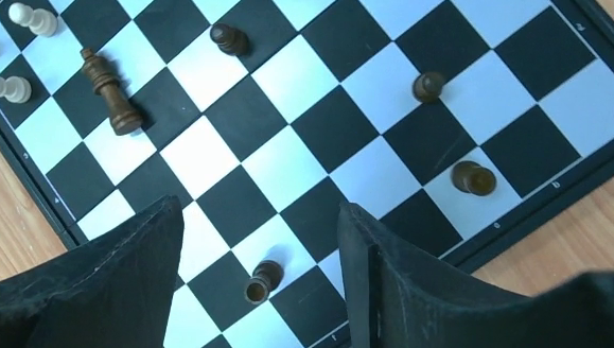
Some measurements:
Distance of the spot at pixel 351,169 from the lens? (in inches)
9.9in.
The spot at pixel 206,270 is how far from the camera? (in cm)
26.6cm.
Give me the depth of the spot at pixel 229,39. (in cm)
23.5cm.
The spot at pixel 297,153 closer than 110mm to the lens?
No.
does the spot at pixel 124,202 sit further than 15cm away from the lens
Yes.
